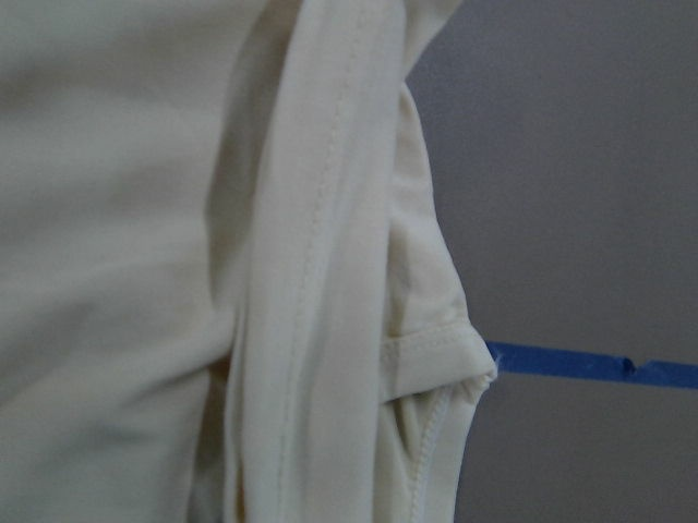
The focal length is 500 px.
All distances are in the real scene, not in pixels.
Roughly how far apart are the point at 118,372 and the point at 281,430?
4.6 centimetres

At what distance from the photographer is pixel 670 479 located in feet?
0.658

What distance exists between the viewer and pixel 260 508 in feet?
0.443

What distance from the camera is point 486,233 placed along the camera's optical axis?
0.181 meters

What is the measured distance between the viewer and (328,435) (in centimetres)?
14.3

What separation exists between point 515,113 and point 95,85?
14.1 centimetres

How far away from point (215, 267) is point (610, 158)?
0.161 metres

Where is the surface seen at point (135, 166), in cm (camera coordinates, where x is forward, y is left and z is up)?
(13.6, 5.8, 2.5)

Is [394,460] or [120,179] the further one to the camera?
[394,460]

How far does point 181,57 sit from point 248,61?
0.063 ft

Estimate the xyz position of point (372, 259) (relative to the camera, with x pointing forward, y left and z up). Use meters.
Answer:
(0.150, -0.007, 0.000)

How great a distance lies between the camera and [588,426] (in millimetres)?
189

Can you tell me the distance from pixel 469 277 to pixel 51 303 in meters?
0.127

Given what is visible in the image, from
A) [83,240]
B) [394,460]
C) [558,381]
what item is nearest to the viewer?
[83,240]

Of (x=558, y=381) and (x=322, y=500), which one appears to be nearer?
(x=322, y=500)

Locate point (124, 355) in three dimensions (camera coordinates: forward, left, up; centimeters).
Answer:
(13.2, 5.9, -2.5)

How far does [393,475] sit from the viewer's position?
0.160m

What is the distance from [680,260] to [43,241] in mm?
232

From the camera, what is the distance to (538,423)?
0.182 metres

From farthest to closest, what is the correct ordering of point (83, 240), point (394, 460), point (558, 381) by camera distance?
point (558, 381) → point (394, 460) → point (83, 240)

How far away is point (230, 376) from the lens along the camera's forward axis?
0.139 metres

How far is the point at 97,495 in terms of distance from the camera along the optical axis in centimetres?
13.0

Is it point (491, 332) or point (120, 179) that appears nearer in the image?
point (120, 179)
